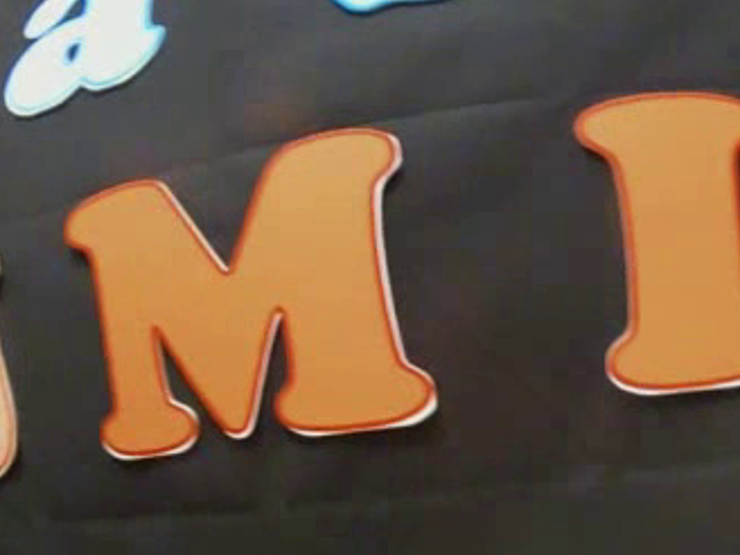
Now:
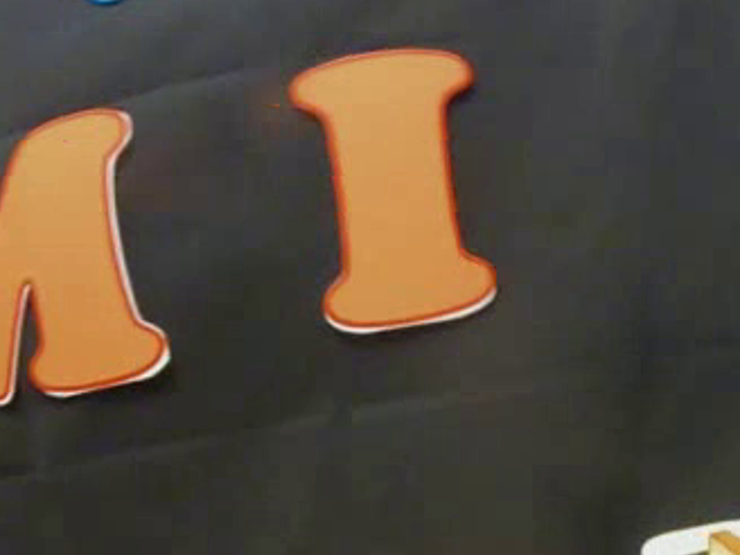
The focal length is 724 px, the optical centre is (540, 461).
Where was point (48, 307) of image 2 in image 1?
[301, 339]
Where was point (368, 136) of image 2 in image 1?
[659, 183]
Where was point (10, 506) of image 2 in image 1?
[234, 541]
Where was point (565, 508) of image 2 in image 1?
out of view
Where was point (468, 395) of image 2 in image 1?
out of view
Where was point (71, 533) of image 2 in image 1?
out of view
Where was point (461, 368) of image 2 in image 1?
out of view
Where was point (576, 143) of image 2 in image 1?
out of view
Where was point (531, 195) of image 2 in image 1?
out of view
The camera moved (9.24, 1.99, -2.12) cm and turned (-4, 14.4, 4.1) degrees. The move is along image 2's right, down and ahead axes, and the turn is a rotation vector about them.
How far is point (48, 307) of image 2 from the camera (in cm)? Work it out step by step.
Match in image 1: (301, 339)
Lens distortion: too large to triangulate
Depth ≈ 55.7 cm
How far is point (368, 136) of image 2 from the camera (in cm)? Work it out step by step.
Match in image 1: (659, 183)
Lens distortion: too large to triangulate
Depth ≈ 58.0 cm
